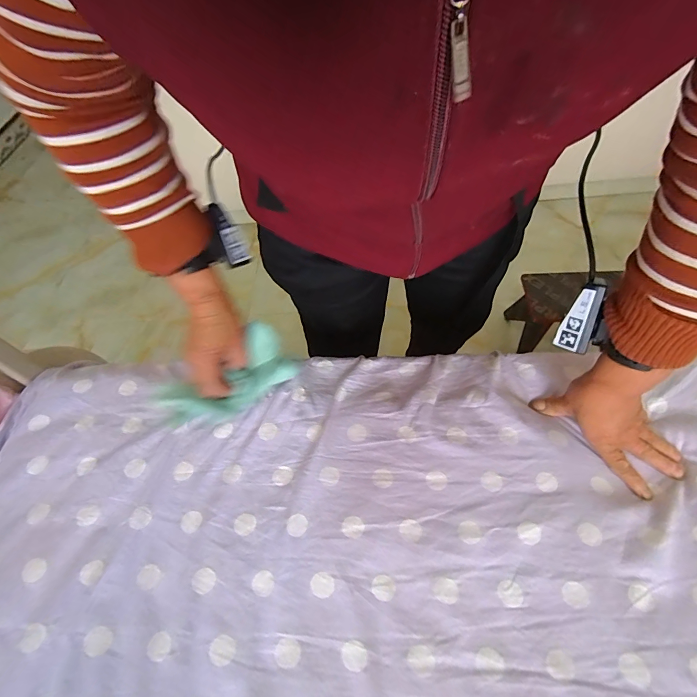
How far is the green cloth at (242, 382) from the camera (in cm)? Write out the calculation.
Edge pixels: (170, 418), (281, 344)
Physical span ≈ 15.8 cm
Span in the image = √((281 − 170)² + (418 − 344)²) = 133 px
Focal length ≈ 360 px
Depth = focal length × physical span / span in the image = 360 × 15.8 / 133 = 42.8 cm
